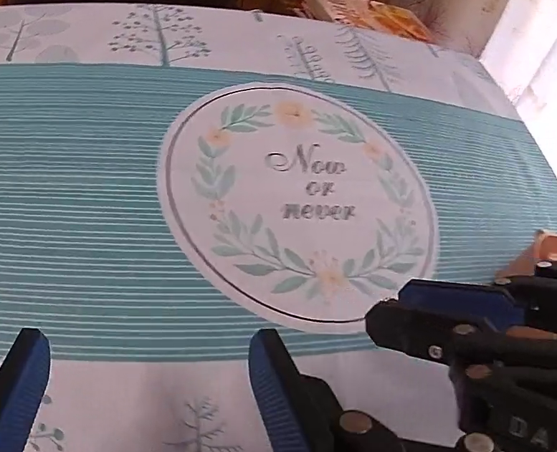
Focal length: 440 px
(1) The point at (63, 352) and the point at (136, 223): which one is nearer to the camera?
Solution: the point at (63, 352)
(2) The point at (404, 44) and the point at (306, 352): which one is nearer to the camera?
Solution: the point at (306, 352)
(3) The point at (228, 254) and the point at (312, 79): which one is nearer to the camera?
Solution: the point at (228, 254)
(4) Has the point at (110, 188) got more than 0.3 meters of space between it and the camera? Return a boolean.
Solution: false
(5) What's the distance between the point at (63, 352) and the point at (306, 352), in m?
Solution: ~0.122 meters
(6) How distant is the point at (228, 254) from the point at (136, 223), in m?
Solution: ~0.054 meters
